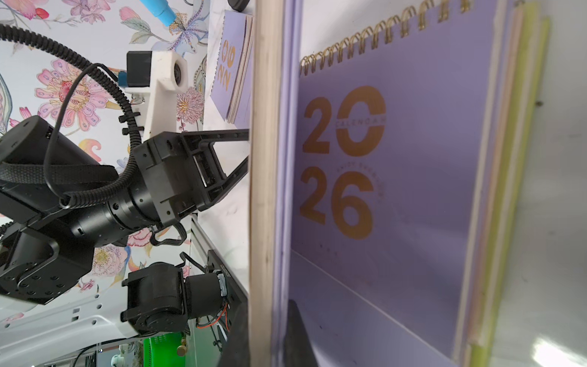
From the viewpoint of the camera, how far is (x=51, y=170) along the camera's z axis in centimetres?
15.8

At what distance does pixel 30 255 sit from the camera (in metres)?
0.183

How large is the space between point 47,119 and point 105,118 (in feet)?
0.367

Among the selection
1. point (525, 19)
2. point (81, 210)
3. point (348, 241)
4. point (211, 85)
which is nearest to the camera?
point (525, 19)

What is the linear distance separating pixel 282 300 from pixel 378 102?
0.107m

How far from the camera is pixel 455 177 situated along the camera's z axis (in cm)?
11.2

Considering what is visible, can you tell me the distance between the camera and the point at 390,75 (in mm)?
132

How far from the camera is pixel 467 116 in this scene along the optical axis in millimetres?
108

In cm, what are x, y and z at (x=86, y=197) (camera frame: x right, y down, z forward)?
(-15.7, 1.0, 17.1)

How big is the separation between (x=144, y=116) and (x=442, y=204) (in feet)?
0.753

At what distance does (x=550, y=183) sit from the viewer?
0.386ft

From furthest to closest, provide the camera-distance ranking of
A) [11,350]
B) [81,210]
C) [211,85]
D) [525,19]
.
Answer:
[211,85] → [11,350] → [81,210] → [525,19]

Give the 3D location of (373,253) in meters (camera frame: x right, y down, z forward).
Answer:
(0.042, 0.035, 0.143)

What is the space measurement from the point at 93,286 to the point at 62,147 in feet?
1.956

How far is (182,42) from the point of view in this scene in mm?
615

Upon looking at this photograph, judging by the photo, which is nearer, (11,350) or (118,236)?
(118,236)

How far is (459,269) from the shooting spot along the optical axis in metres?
0.113

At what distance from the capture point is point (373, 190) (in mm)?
141

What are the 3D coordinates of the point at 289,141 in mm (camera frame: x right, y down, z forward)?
(-2, -11, 68)

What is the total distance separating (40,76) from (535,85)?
757 mm

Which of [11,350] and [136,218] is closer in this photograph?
[136,218]

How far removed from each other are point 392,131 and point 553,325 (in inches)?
3.83

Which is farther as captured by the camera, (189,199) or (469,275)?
(189,199)
